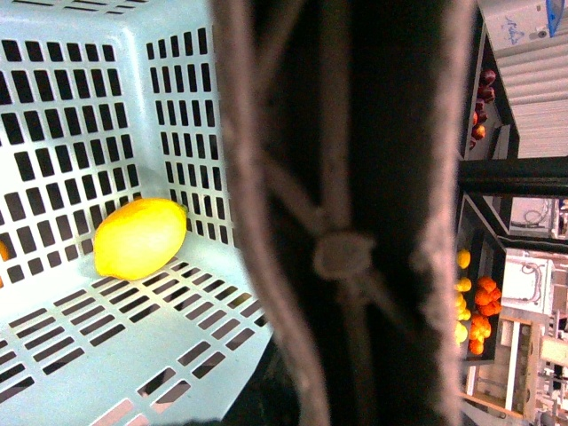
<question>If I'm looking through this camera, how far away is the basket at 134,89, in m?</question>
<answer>~0.294 metres</answer>
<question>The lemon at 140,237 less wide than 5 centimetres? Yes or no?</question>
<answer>no</answer>
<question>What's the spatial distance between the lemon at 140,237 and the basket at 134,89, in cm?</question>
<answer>~12.4 centimetres</answer>
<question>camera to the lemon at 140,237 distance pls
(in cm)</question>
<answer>~29.2 centimetres</answer>
